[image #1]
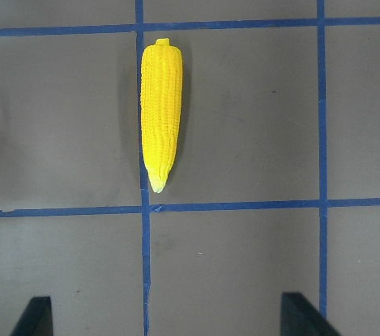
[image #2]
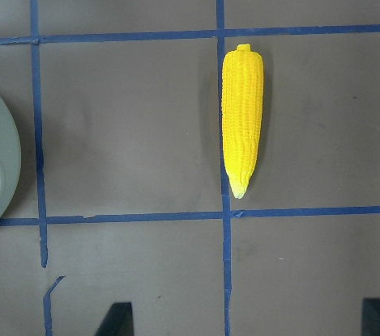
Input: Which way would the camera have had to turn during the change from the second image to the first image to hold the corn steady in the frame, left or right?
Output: Left
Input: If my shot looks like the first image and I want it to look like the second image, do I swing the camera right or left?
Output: Left
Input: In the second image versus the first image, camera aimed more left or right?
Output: Left
